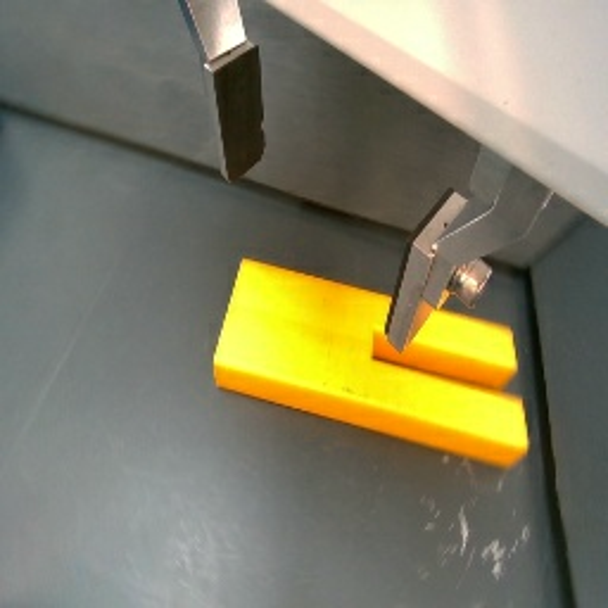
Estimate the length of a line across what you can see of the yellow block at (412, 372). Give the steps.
True size ≈ 14.8 cm
Endpoints: (227, 320), (522, 403)
Size in the image = √((522 − 227)² + (403 − 320)²) = 306 px
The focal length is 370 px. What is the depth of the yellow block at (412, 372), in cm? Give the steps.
Distance from the camera = focal length × true size / size in the image = 370 × 14.8 / 306 = 17.9 cm
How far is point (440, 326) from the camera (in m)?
0.20
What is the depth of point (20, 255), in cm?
22.1
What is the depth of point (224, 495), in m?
0.17
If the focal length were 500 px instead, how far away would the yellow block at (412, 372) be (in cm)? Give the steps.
Distance from the camera = focal length × true size / size in the image = 500 × 14.8 / 306 = 24.2 cm
